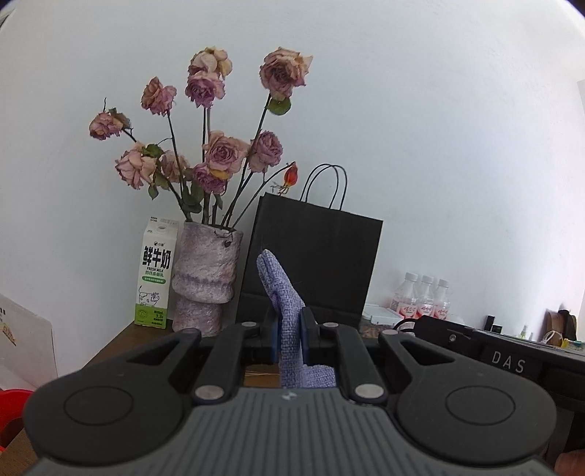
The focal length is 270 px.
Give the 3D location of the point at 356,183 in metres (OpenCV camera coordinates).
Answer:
(0.162, -0.152, 0.648)

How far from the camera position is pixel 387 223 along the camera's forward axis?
2.183 feet

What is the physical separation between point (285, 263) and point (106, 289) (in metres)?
0.48

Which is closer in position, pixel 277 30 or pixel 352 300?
pixel 352 300

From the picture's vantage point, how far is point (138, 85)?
1.838 feet

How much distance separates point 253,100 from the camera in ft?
1.98

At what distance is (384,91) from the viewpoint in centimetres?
64.2

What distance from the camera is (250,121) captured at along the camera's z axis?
0.61 meters

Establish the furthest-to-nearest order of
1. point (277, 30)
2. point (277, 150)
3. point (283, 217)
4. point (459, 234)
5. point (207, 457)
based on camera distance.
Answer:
point (459, 234) → point (277, 30) → point (283, 217) → point (277, 150) → point (207, 457)

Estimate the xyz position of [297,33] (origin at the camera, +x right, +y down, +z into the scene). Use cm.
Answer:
(2.1, -59.7, 60.1)

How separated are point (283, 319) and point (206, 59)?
44.4 cm

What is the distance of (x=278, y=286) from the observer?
13.8 centimetres

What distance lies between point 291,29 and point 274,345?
0.82 m

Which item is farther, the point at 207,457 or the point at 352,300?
the point at 352,300

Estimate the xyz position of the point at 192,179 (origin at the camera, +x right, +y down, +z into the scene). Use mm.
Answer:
(-188, -125, 491)

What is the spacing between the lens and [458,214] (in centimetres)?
69.4

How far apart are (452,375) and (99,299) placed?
76.9 centimetres

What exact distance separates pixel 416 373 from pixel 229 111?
26.46 inches

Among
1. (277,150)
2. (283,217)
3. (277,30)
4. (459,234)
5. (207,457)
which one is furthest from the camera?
(459,234)

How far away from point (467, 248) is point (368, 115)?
1.601 feet

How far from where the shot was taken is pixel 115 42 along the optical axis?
0.53 m

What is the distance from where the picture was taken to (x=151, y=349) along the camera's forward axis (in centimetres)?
7.6
